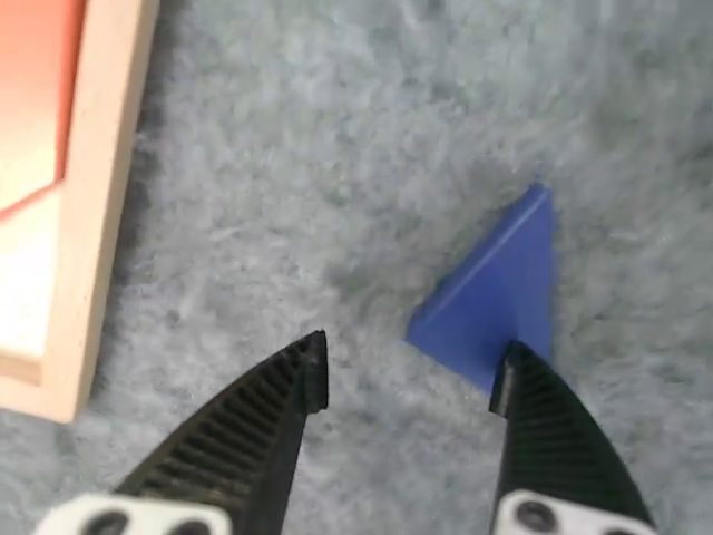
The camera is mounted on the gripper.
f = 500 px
### Which is closer to the camera if you compare the surface at (58,361) and the surface at (49,39)?
the surface at (49,39)

### So how far away from us is the surface at (127,451) in this picture? A rough figure will do. Spell it out.
one hundred forty-four millimetres

### From where this photo was taken, how far away is the surface at (701,83)? A rough figure will do. Spell it out.
one hundred four millimetres

### Quick one: the surface at (534,338) nearer the lens than the surface at (541,21)? Reply YES or NO.
NO

### Distance of the surface at (86,29) from the lens? A rough figure will do. Spell it out.
ninety-two millimetres

